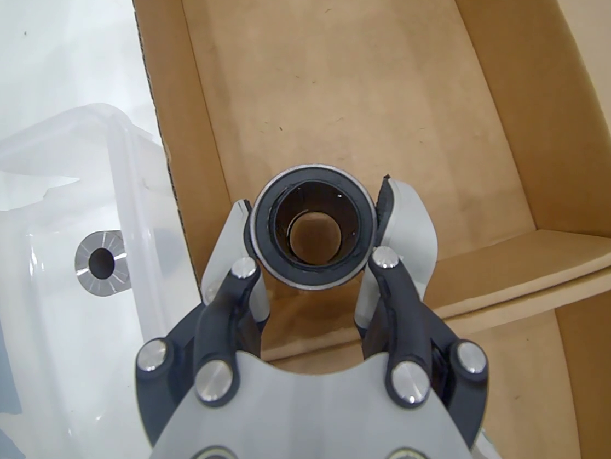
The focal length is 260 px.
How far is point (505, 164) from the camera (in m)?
0.174
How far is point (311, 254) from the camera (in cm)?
18.2
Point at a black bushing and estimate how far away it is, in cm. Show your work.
Position in the image: (264, 239)
Opposite edges: (249, 227), (376, 227)
Apparent size = 376 − 249 = 127 px
True size ≈ 5.2 cm
Depth = focal length × true size / apparent size = 260 × 5.2 / 127 = 10.6 cm
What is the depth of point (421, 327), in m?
0.069
